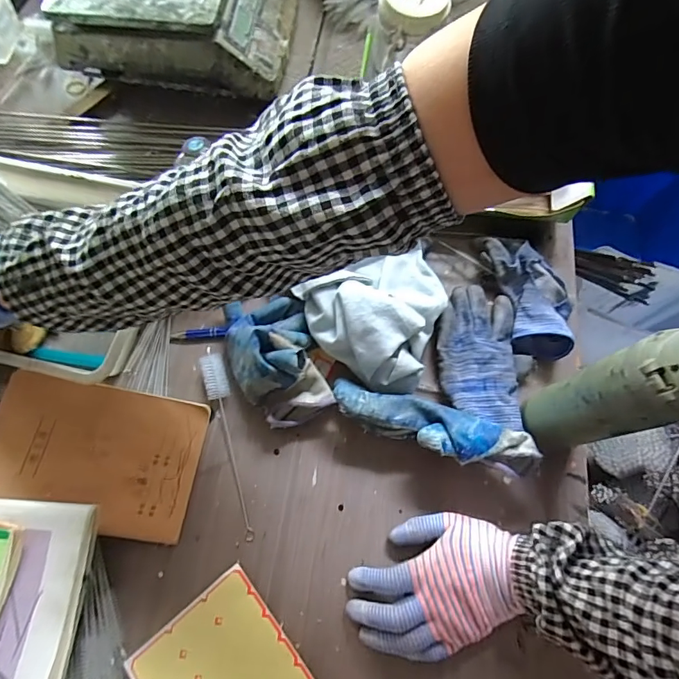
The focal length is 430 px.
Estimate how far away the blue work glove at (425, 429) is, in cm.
46.3
